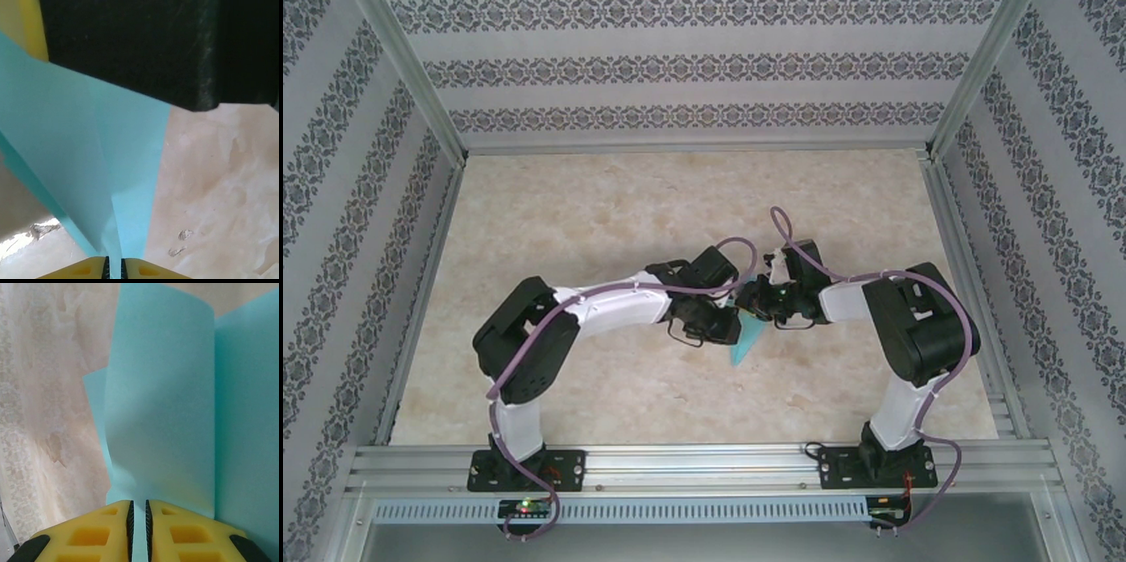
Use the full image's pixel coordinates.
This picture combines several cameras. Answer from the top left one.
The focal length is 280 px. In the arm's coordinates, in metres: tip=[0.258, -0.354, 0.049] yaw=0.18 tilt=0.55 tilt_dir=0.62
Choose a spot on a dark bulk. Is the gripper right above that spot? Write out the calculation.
Dark bulk: pixel (174, 49)
Where the gripper would land: (78, 231)
Offset right in the picture ≈ -0.007 m (measured in the arm's xy plane; from this camera angle, the point appears right of the landing spot)
Offset up in the picture ≈ 0.064 m
Picture right, in the arm's axes = (cos(yaw), sin(yaw)) = (cos(0.18), sin(0.18)) = (0.984, 0.179)
Picture up, in the arm's axes = (-sin(yaw), cos(yaw)) = (-0.179, 0.984)
Move = offset right × picture right + offset up × picture up = -0.007 × (0.984, 0.179) + 0.064 × (-0.179, 0.984) = (-0.018, 0.062) m
Goal = tip + move = (0.258, -0.354) + (-0.018, 0.062) = (0.240, -0.292) m
Distance to move = √((-0.018)² + 0.062²) = 0.065 m
Lined up (within 0.02 m)? 0.065 ≥ 0.02, so no
